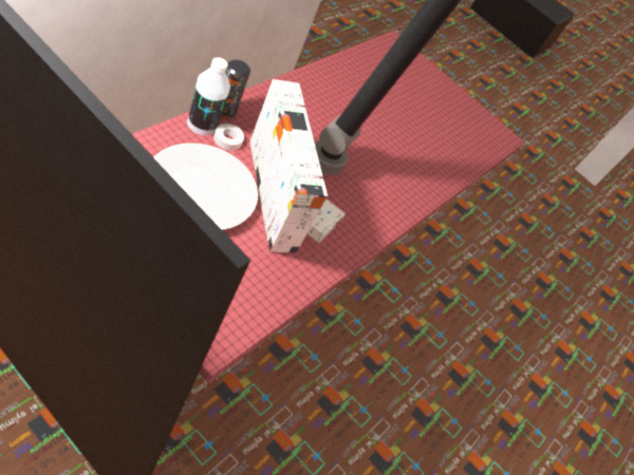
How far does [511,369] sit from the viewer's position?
213.8cm

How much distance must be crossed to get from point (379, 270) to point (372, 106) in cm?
94.6

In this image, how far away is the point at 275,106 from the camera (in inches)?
51.64

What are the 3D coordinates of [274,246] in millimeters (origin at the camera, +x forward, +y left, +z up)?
(1287, 85, -18)

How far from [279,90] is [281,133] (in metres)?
0.110

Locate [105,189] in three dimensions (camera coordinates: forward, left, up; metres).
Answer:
(0.860, 0.281, 0.064)

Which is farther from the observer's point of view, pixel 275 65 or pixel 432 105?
pixel 275 65

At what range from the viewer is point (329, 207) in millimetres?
1389

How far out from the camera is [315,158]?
1.234m

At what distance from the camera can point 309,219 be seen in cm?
123.4

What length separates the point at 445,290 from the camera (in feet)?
7.372

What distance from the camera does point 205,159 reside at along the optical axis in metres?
1.376

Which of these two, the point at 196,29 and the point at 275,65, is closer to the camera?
the point at 196,29

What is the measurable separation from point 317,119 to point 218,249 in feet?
3.002

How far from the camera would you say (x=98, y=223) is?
0.919 meters

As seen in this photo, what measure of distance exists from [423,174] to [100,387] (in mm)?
888
